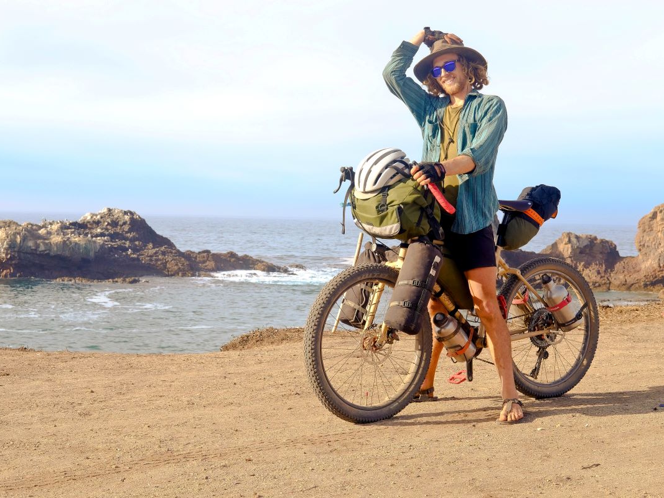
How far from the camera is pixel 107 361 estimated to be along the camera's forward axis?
7.55m

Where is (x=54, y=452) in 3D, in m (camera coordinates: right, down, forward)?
(-1.70, 1.25, 3.83)

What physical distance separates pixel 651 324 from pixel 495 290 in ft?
21.0

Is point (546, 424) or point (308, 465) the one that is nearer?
point (308, 465)

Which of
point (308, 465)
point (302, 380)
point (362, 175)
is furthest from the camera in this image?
point (302, 380)

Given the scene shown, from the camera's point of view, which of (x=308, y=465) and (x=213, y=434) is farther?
(x=213, y=434)

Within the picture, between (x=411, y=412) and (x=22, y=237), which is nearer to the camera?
(x=411, y=412)

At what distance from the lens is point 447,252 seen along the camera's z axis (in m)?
4.53

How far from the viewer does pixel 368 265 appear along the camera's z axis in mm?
4349

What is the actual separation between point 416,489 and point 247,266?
1484 inches

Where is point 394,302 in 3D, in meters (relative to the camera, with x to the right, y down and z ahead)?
(0.42, 0.35, 4.15)

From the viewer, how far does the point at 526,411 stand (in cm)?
464

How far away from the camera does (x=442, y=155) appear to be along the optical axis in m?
4.65

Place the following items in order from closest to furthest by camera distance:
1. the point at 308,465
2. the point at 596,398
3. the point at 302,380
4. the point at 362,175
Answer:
1. the point at 308,465
2. the point at 362,175
3. the point at 596,398
4. the point at 302,380

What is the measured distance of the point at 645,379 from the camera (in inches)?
225

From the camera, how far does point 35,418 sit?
4677mm

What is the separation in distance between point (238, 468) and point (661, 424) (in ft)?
9.13

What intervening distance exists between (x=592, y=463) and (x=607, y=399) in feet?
5.48

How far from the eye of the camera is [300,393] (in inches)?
214

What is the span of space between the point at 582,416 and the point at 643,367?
90.5 inches

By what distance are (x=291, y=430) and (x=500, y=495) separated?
1.56 m

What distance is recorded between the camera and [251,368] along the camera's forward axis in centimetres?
689

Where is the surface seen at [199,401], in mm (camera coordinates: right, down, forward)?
(-1097, 1265, 5177)
